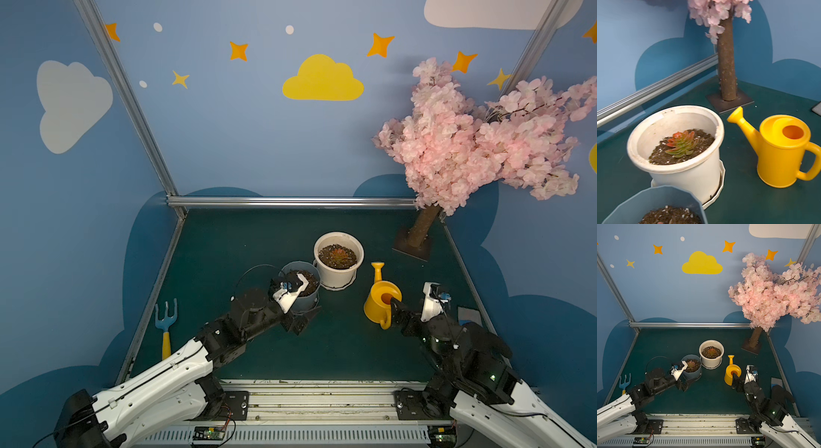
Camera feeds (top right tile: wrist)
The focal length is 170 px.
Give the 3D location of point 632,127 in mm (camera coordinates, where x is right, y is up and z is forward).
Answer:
(-237, -51, 583)

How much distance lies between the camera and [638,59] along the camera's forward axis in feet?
1.99

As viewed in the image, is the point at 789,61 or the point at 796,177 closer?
the point at 796,177

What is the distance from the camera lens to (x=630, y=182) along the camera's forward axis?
0.41m

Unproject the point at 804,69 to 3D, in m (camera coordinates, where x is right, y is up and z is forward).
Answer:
(0.341, 0.141, 0.596)

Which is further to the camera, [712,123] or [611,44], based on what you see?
[611,44]

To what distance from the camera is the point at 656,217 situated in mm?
251

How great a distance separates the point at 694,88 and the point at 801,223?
1.929 feet

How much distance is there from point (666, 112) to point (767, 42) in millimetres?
479

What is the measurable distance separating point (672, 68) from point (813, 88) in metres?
0.53

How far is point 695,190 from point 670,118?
14.7 cm

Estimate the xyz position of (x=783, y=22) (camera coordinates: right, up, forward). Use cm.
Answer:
(25.1, 27.4, 58.5)

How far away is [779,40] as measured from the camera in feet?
2.03

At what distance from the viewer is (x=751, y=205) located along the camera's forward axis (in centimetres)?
32.3

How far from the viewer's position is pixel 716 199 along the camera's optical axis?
343mm

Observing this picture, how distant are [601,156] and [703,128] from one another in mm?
312

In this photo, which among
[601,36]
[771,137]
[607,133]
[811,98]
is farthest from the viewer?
[811,98]

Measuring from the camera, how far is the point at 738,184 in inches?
14.31

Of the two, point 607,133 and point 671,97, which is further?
point 671,97

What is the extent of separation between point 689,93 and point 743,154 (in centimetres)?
36.5

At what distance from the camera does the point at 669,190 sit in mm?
247

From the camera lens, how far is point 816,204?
30.0cm

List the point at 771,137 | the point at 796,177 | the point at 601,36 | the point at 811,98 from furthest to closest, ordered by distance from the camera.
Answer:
the point at 811,98 → the point at 601,36 → the point at 796,177 → the point at 771,137
